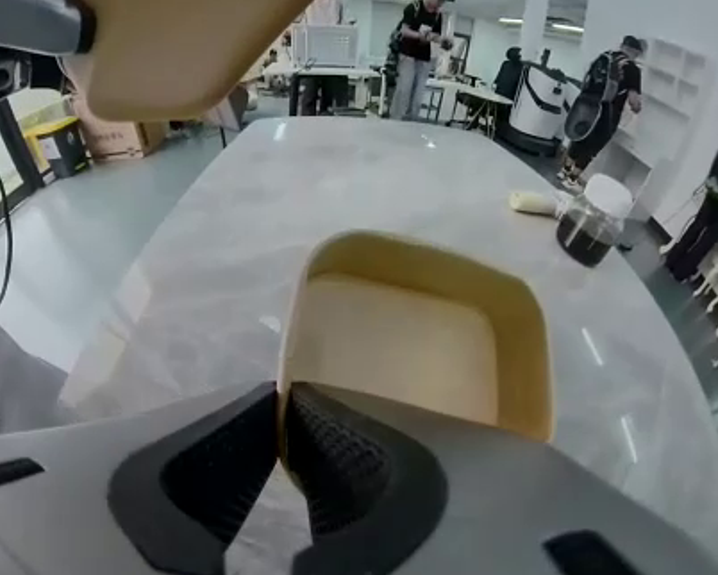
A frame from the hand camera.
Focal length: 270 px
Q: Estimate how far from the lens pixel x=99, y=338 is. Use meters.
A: 0.157
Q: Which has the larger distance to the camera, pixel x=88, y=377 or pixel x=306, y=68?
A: pixel x=306, y=68
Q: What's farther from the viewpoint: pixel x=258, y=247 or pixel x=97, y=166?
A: pixel x=97, y=166
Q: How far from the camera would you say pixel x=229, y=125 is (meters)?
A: 1.185
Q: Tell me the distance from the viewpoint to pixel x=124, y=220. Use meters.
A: 1.209
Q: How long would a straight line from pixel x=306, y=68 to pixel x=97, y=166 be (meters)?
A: 2.120
